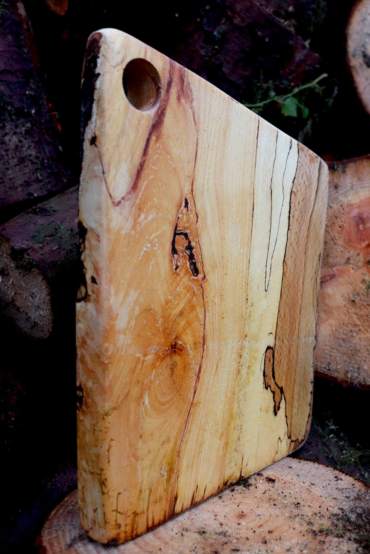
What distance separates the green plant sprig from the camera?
about 58.1 cm
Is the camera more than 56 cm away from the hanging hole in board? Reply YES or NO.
NO
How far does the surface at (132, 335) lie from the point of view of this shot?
about 32.4 cm
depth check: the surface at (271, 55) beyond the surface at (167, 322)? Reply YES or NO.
YES
